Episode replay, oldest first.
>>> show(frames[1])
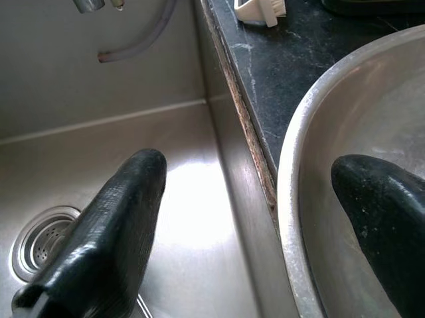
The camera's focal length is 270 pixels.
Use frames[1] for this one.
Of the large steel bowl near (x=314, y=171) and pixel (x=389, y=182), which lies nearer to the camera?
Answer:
pixel (x=389, y=182)
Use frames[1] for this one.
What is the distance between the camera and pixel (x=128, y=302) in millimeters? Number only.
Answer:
67
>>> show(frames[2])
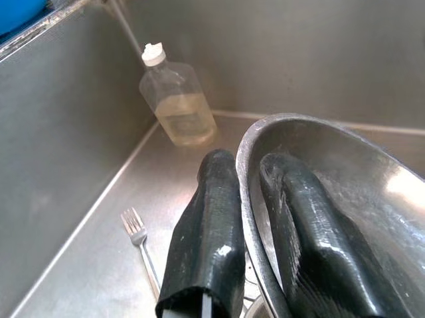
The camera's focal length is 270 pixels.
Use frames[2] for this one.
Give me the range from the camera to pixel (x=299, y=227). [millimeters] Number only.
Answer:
64
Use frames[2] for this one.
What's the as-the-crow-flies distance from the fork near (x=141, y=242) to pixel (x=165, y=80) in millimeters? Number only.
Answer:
212
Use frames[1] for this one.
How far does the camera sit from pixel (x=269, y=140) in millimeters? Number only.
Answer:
128
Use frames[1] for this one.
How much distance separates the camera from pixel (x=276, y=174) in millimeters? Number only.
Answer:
116
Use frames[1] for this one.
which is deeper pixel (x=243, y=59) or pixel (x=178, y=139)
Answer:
pixel (x=178, y=139)
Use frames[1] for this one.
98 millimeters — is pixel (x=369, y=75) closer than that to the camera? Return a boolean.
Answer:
False
